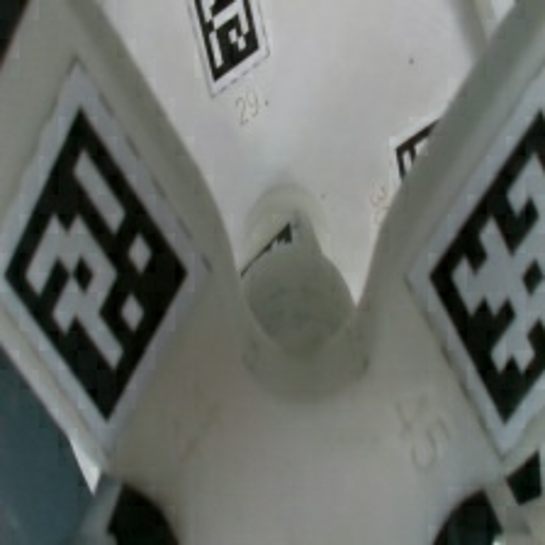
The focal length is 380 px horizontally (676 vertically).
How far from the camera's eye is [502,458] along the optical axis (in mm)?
62

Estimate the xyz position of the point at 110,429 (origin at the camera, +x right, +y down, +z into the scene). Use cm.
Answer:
(-2.7, 1.5, 6.2)

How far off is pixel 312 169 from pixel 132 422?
11.3 cm

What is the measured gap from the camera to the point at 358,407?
0.062 metres

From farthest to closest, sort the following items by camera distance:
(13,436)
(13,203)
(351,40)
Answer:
1. (13,436)
2. (351,40)
3. (13,203)

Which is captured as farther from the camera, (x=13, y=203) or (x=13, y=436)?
(x=13, y=436)

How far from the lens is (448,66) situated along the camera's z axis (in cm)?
15.4

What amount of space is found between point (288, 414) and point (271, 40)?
0.363 ft

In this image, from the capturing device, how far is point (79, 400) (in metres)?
0.061

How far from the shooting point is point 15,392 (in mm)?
182

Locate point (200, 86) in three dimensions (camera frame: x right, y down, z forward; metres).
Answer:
(-0.030, -0.041, 0.155)

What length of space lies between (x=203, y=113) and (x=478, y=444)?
125mm

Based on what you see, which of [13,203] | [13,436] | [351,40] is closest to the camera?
[13,203]

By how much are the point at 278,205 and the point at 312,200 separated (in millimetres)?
15

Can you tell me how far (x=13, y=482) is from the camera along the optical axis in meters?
0.190

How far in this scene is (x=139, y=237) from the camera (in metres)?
0.057

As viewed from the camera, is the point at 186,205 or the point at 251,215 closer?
the point at 186,205

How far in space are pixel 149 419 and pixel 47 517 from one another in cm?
17.1

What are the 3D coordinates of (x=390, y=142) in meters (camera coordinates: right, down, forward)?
(0.047, -0.029, 0.160)

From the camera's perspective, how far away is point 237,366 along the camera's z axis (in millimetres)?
61

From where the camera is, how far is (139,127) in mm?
55

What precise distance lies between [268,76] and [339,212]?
1.72 inches

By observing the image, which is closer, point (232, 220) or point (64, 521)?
point (232, 220)
